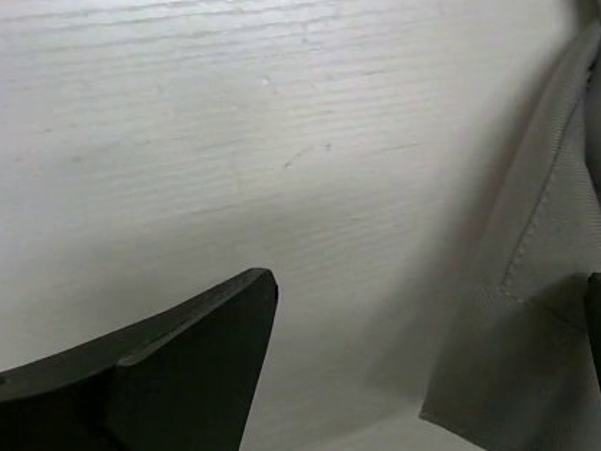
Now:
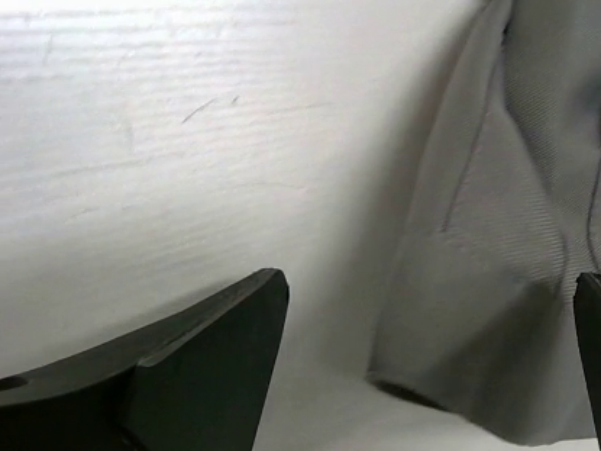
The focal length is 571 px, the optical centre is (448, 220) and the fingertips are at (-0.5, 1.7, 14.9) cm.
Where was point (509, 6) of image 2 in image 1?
[597, 42]
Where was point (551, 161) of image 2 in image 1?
out of view
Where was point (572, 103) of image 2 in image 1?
out of view
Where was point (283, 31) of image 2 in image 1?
[374, 79]
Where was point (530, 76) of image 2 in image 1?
out of view
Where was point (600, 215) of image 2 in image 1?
out of view
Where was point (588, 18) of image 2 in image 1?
out of view
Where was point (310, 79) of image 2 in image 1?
[399, 121]
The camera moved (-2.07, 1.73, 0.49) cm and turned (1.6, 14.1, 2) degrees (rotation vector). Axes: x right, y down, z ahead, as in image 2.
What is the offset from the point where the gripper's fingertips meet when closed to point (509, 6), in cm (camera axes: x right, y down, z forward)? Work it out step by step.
Same point in image 1: (597, 42)
Lens distortion: small
Corrected for the turn = (597, 42) rotated by (-1.6, -14.1, -2) degrees = (447, 62)
Disparity in x = 447 - 509 = -62 px
Pixels from centre = 447 - 448 = -1 px
Depth = (focal length * move right - pixels from centre * move ahead) / disparity = (571 * (-2.07) - (-1) * 0.49) / (-62) = (-1181.97 - (-0.49)) / (-62) = -1181.48 / (-62) = 19.1 cm
Right of the camera = (x - centre x) * depth / focal length = (509 - 448) * 19.1 / 571 = 2.0 cm
Down from the camera = (y - centre y) * depth / focal length = (6 - 220) * 19.1 / 571 = -7.2 cm
Offset = (right, down, depth) - fingertips = (2.0, -7.2, 19.1) - (-0.5, 1.7, 14.9) = (2.5, -8.9, 4.2) cm
Between the fingers? no
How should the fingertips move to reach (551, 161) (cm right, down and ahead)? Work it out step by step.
Same point in image 1: out of view, so can't triangulate
Depth by eye: about 19.2 cm
Right of the camera = (x - centre x) * depth / focal length = (551 - 448) * 19.2 / 571 = 3.5 cm
Down from the camera = (y - centre y) * depth / focal length = (161 - 220) * 19.2 / 571 = -2.0 cm
Offset = (right, down, depth) - fingertips = (3.5, -2.0, 19.2) - (-0.5, 1.7, 14.9) = (4.0, -3.7, 4.3) cm
Between the fingers? no
